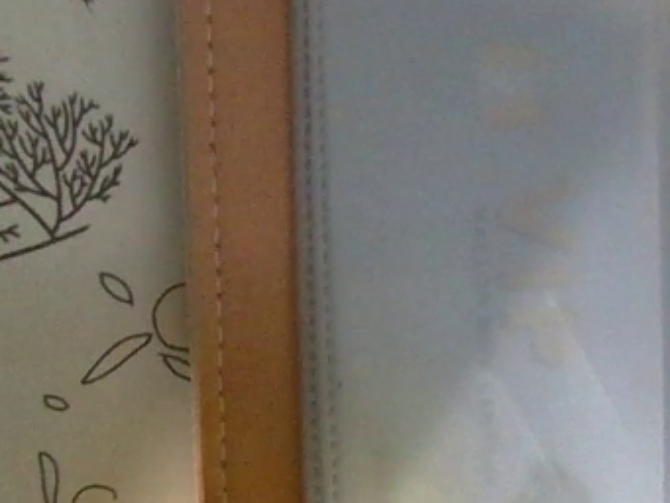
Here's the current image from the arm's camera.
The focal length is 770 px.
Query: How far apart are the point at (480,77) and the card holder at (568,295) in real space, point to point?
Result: 33 mm
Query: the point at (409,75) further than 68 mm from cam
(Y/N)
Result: Y
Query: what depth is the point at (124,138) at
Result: 97 mm
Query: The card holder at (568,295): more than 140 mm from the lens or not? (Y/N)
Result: N
